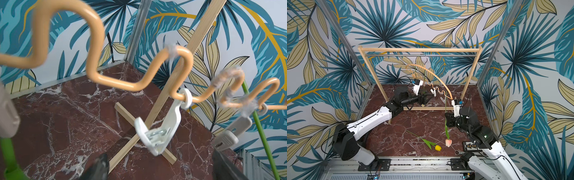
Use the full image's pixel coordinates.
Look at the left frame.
Question: Checking: how far is the point at (20, 99) from my camera right now? Use a full sentence.
Answer: The depth of the point at (20, 99) is 449 mm.

Question: the camera and the point at (94, 106) less than 200 mm apart?
Answer: no

Question: How far does the point at (163, 25) sit from the point at (94, 106)? Use a full sentence.
Answer: In the real scene, the point at (94, 106) and the point at (163, 25) are separated by 447 mm, point to point.

Question: Between the point at (193, 42) and the point at (48, 96), what's closest to the camera? Use a full sentence.
Answer: Between the point at (193, 42) and the point at (48, 96), the one more in the foreground is the point at (193, 42).

Question: How far back from the lens is the point at (41, 101)? Use a full sentence.
Answer: The range from the camera to the point at (41, 101) is 465 mm.

Question: Which one's nearer, the point at (163, 25) or the point at (221, 16)? Use a full sentence.
Answer: Between the point at (163, 25) and the point at (221, 16), the one more in the foreground is the point at (221, 16).

Question: Determine the distance from the point at (41, 101) to the point at (20, 99). Use a full sentence.
Answer: The Euclidean distance from the point at (41, 101) to the point at (20, 99) measures 51 mm.

